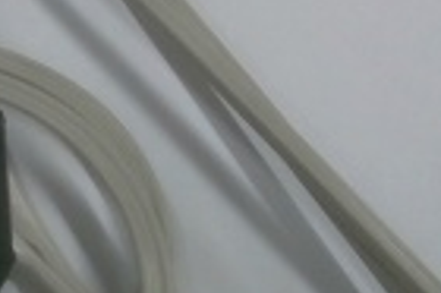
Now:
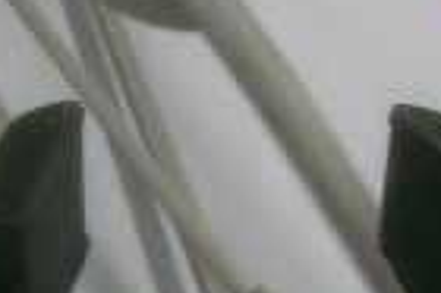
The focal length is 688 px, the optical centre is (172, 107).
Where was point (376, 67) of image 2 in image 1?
[435, 16]
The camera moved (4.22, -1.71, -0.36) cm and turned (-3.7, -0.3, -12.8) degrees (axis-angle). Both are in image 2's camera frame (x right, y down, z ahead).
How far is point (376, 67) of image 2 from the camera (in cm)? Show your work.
Match in image 1: (435, 16)
Lens distortion: small
Without the rotation = (435, 16) rotated by (3.7, 0.3, 12.8) degrees = (460, 32)
Shift in x = 460 - 376 = 84 px
Pixels from centre = 460 - 172 = 288 px
Depth = (focal length × move right - pixels from centre × move ahead) / shift = (688 × 4.22 - 288 × (-0.36)) / 84 = (2903.36 - (-103.68)) / 84 = 3007.04 / 84 = 35.8 cm
